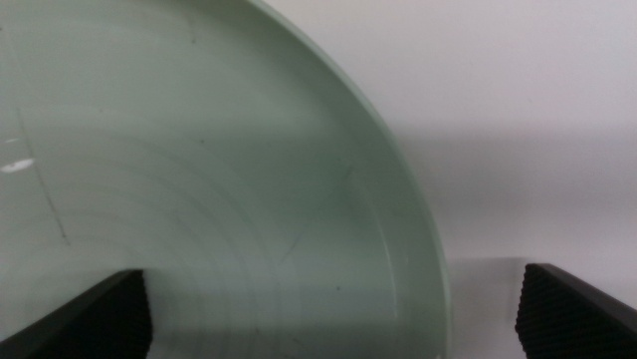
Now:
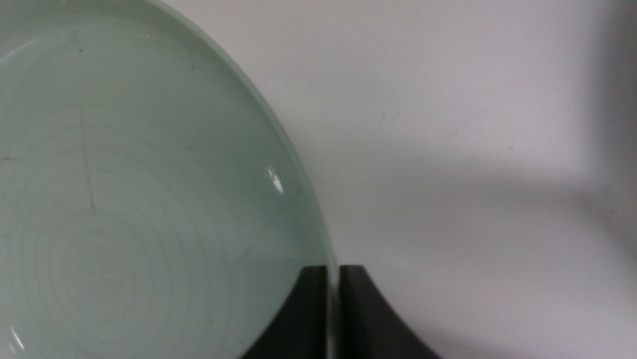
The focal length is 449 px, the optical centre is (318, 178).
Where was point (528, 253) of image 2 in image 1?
out of view
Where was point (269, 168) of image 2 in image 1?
moved
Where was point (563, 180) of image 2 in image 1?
out of view
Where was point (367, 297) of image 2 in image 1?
on the gripper
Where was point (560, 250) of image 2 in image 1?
out of view
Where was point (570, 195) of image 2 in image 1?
out of view
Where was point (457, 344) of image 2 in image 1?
out of view
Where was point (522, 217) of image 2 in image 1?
out of view
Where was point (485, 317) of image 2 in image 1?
out of view
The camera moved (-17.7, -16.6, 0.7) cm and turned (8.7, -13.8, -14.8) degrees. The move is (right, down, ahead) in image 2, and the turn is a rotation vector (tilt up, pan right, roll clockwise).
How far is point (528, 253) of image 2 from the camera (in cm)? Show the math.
Same point in image 1: out of view, so can't triangulate
Estimated depth ≈ 14.2 cm
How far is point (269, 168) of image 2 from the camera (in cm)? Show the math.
Same point in image 1: it moved, so can't triangulate
Estimated depth ≈ 13.6 cm
